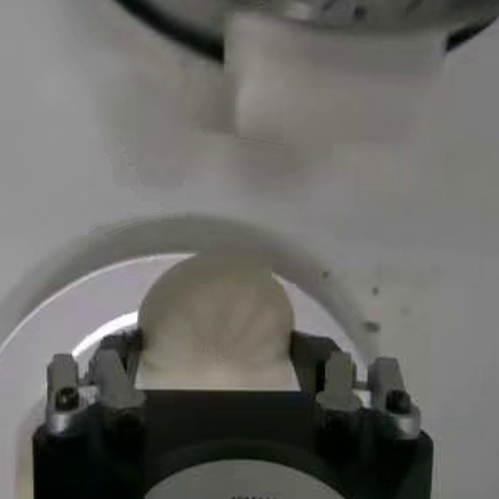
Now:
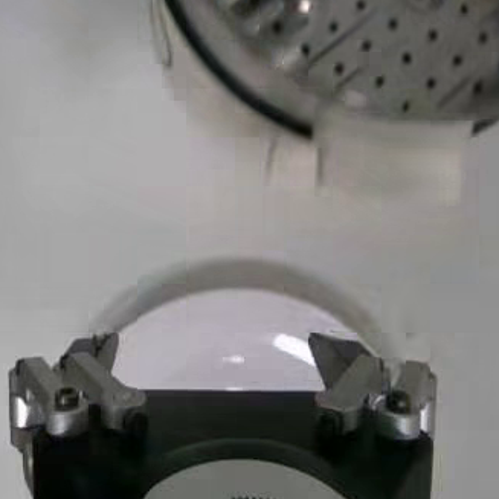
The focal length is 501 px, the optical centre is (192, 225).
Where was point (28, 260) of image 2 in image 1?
out of view
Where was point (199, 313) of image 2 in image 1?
[125, 284]
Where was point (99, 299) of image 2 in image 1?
[9, 273]
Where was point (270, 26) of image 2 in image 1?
out of view
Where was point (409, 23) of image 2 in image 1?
out of view
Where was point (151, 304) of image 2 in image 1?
[72, 274]
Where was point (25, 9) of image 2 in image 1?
out of view
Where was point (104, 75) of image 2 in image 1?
out of view
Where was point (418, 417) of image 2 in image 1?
on the gripper
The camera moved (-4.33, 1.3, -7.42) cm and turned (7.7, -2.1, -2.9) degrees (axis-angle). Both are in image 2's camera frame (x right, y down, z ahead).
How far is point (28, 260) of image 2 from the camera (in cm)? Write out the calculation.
In image 1: out of view, so can't triangulate
Depth ≈ 43.5 cm
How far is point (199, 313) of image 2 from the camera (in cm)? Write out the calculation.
In image 1: (125, 284)
Lens distortion: small
With the camera's turn undone = (125, 284) rotated by (-7.7, 2.1, 2.9) degrees = (138, 350)
Shift in x = 138 - 199 = -61 px
Pixels from centre = 138 - 192 = -54 px
Depth = (focal length × move right - pixels from centre × move ahead) / shift = (501 × (-4.33) - (-54) × (-7.42)) / (-61) = (-2169.33 - 400.68) / (-61) = -2570.01 / (-61) = 42.1 cm
